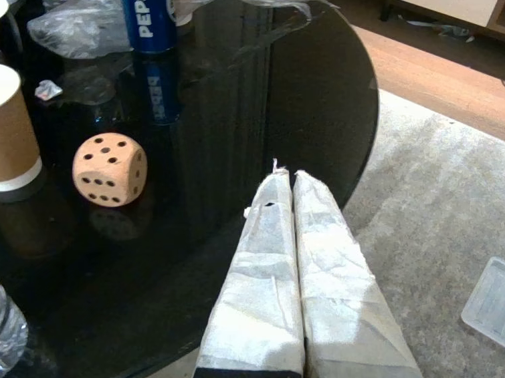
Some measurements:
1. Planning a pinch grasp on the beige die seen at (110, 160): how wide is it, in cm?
6.4
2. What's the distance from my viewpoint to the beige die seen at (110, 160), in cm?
36.8
